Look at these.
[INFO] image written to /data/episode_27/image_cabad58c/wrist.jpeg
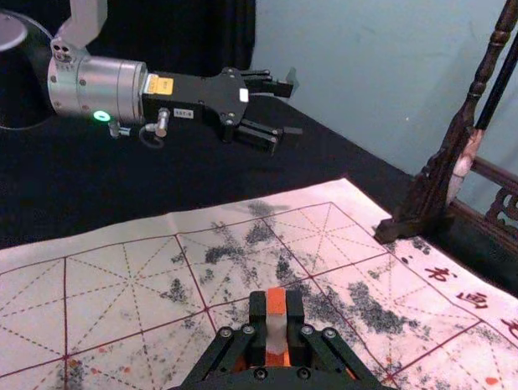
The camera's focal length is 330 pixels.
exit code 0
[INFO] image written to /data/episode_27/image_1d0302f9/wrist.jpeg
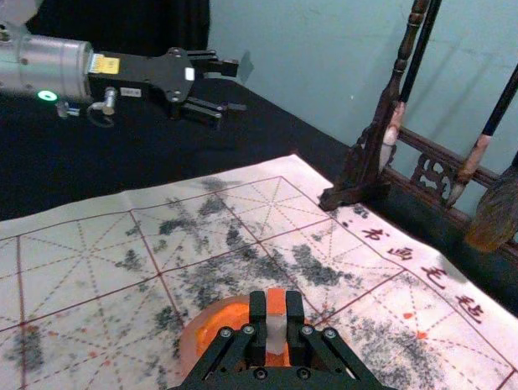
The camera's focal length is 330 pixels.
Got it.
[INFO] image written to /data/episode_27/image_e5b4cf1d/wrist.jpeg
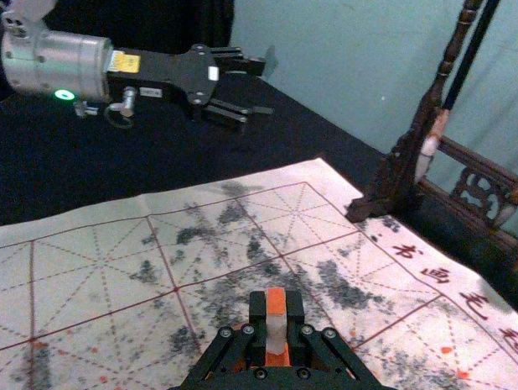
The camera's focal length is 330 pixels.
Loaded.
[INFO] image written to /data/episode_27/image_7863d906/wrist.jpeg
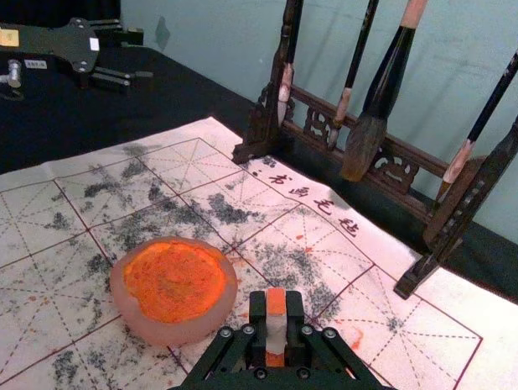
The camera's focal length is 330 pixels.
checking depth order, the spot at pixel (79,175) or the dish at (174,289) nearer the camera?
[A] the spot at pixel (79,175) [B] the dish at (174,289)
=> [B]
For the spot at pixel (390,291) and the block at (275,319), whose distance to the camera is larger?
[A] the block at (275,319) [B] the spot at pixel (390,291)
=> [B]
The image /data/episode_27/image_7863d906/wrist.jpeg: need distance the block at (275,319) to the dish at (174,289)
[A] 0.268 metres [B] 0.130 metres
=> [B]
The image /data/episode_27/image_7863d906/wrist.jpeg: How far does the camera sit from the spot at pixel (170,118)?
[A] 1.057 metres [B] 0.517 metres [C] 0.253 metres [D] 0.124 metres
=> [B]
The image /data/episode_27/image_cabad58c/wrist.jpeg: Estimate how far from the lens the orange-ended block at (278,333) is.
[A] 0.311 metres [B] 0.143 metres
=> [B]
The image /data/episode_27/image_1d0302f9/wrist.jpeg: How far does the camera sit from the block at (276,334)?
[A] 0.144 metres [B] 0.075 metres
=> [A]
